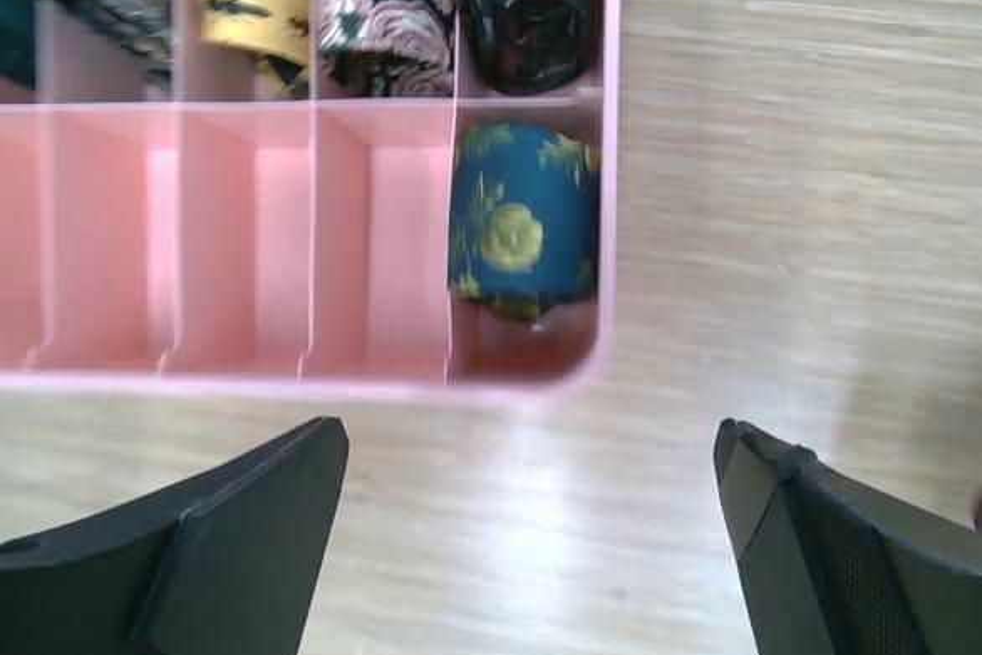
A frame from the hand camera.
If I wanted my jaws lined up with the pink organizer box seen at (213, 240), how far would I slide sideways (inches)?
From here, 6.2in left.
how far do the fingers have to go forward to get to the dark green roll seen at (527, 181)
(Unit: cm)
12.6cm ahead.
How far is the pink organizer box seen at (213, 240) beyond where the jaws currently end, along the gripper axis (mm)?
The pink organizer box seen at (213, 240): 165mm.
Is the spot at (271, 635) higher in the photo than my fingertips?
No.
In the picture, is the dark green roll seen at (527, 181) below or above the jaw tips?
The dark green roll seen at (527, 181) appears above the jaw tips in the picture.
